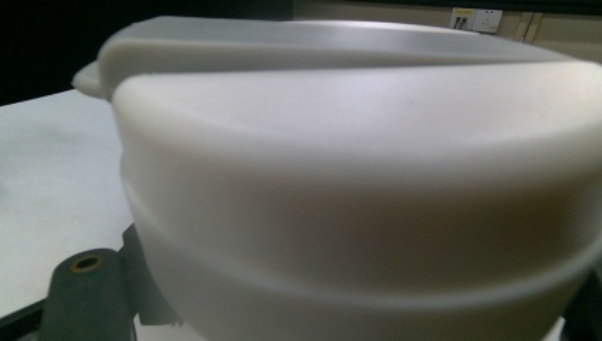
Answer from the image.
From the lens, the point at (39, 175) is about 264 mm away.
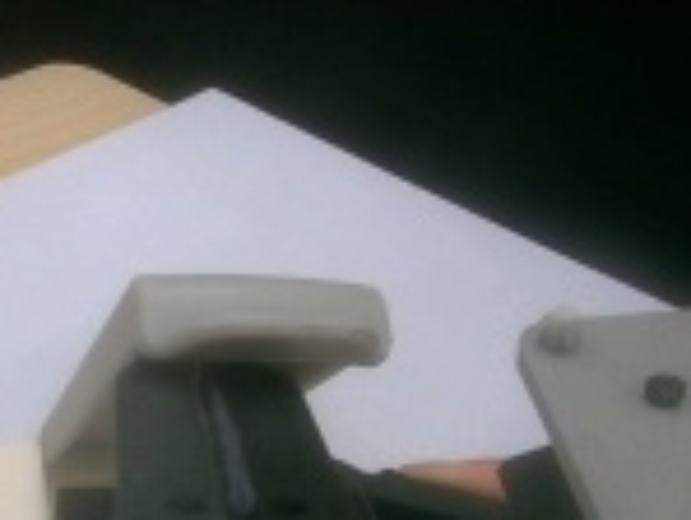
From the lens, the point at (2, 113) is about 524 mm away.
